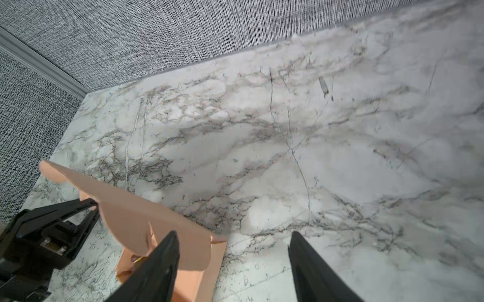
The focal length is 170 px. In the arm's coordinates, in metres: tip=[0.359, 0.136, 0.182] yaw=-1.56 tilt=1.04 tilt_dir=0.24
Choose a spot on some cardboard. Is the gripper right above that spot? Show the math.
Cardboard: at (200, 249)
Where the gripper would land: (279, 249)
Offset right in the image ~ -0.082 m
Offset up in the image ~ -0.001 m
Image right, in the arm's axes = (cos(yaw), sin(yaw)) = (cos(-1.56), sin(-1.56)) = (0.011, -1.000)
Image up, in the arm's axes = (-sin(yaw), cos(yaw)) = (1.000, 0.011)
Move = offset right * image right + offset up * image up = -0.082 * (0.011, -1.000) + (-0.001) * (1.000, 0.011) = (-0.002, 0.082) m
Target = tip + move = (0.359, 0.136) + (-0.002, 0.082) = (0.357, 0.218) m
Length of the move = sqrt((-0.002)**2 + 0.082**2) = 0.082 m
Lined up (within 0.02 m)? 0.082 >= 0.02, so no
